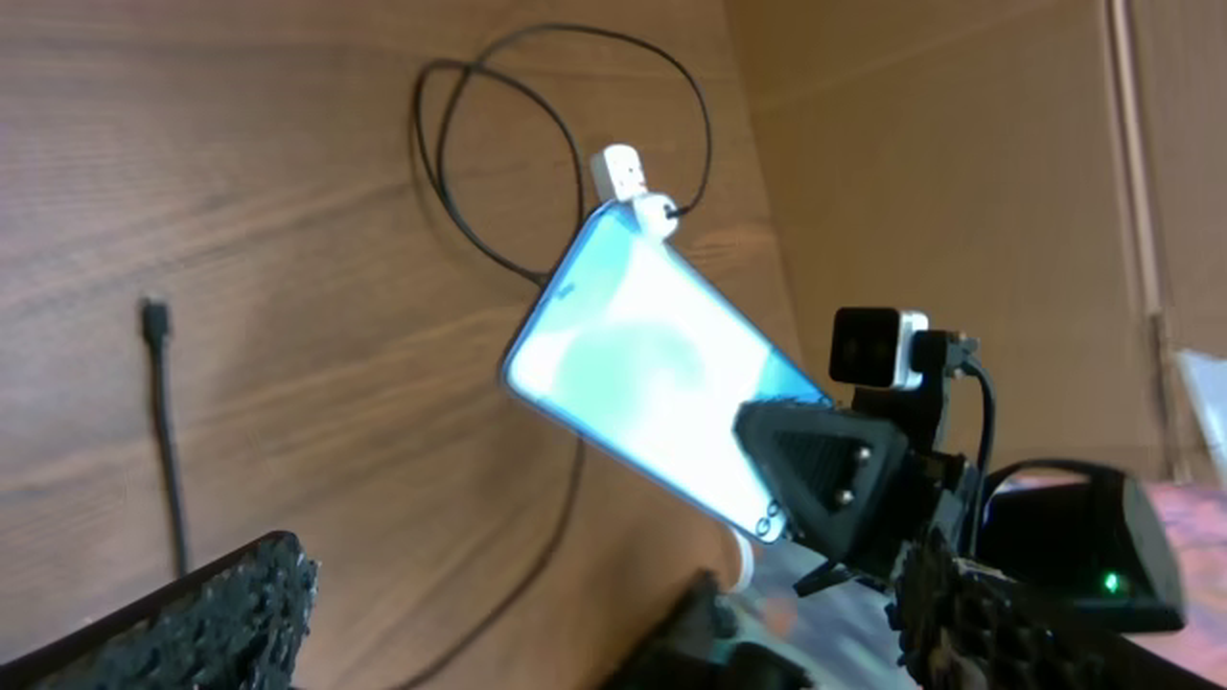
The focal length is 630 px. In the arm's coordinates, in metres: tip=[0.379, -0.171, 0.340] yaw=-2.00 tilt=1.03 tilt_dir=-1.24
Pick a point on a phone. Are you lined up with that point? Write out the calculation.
Phone: at (641, 361)
Spot straight below the gripper: (80, 482)
Error right in the picture ≈ 0.101 m
Error up in the picture ≈ 0.051 m
Picture right, in the arm's axes = (cos(yaw), sin(yaw)) = (cos(-2.00), sin(-2.00)) = (-0.416, -0.909)
Picture up, in the arm's axes = (-sin(yaw), cos(yaw)) = (0.909, -0.416)
Move = error right × picture right + error up × picture up = 0.101 × (-0.416, -0.909) + 0.051 × (0.909, -0.416) = (0.004, -0.113) m
Target = tip + move = (0.379, -0.171) + (0.004, -0.113) = (0.383, -0.284) m
Distance to move = √(0.004² + (-0.113)²) = 0.113 m
Lined up (within 0.02 m)? 0.113 ≥ 0.02, so no
